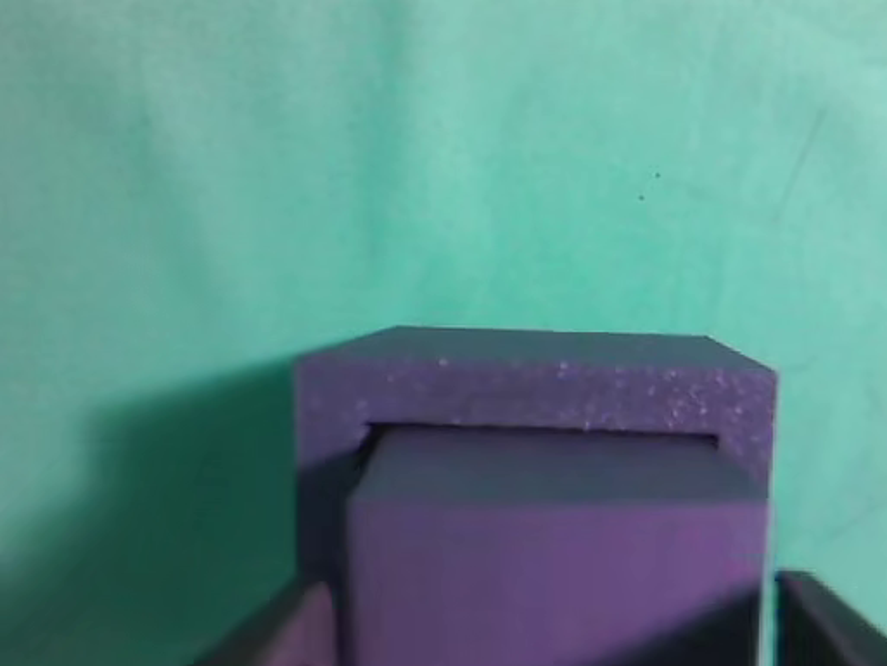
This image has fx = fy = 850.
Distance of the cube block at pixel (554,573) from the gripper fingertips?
1.7 cm
